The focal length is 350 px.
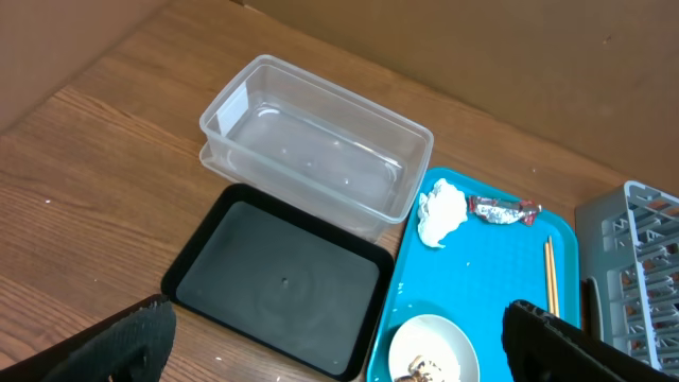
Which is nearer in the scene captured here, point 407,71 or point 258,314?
point 258,314

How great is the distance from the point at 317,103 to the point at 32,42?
0.43 meters

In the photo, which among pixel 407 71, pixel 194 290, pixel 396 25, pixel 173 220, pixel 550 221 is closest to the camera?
pixel 194 290

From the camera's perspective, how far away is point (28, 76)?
1.692 ft

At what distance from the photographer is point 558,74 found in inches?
24.96

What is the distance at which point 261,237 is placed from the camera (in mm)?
512

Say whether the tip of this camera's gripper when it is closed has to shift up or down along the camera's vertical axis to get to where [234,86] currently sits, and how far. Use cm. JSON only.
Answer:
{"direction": "up", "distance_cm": 19.4}

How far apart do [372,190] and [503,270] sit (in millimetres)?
253

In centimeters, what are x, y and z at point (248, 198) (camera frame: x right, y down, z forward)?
(-14.1, 1.0, 52.9)

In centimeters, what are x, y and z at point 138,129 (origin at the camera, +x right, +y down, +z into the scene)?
(-33.0, -10.2, 55.9)

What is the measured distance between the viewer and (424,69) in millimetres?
730

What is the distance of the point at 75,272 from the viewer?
439 millimetres

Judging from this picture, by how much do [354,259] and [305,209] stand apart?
10.7 centimetres

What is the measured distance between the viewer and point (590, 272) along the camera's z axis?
578 mm

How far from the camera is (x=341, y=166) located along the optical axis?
602mm

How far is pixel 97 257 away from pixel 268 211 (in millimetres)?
234

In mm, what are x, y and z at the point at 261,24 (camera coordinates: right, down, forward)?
(-173, -366, 750)

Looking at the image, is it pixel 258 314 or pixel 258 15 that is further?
pixel 258 15

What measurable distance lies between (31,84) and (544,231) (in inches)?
34.96

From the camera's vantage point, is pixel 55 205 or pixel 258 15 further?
pixel 258 15

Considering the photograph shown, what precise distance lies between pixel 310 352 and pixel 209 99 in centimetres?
45.8

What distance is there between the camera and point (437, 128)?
0.70 m

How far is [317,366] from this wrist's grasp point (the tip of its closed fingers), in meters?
0.40

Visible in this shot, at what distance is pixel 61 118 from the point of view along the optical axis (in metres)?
0.54

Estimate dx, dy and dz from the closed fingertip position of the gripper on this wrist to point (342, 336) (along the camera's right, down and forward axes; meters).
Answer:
(0.003, 0.163, 0.372)

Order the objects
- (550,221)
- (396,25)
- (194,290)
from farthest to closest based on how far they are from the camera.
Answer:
(396,25) → (550,221) → (194,290)

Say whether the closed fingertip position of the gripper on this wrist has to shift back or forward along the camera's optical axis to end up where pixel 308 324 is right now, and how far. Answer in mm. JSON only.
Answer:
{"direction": "forward", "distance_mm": 371}
